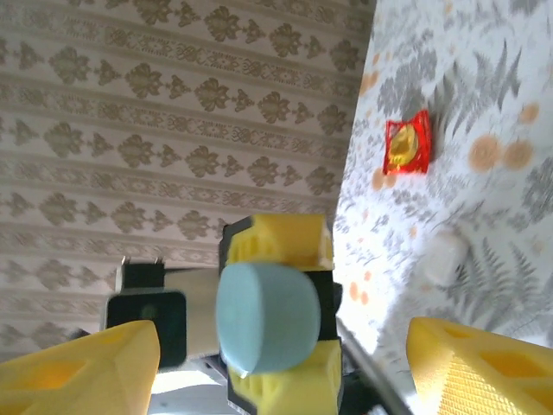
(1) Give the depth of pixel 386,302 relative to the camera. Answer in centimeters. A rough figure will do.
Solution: 50 centimeters
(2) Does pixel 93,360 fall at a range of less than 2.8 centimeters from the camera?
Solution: no
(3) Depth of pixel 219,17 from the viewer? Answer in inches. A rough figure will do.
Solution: 27 inches
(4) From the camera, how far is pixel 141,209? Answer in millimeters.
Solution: 720 millimeters
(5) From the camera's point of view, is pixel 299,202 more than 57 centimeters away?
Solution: yes
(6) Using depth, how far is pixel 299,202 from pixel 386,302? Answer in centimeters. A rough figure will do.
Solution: 35 centimeters
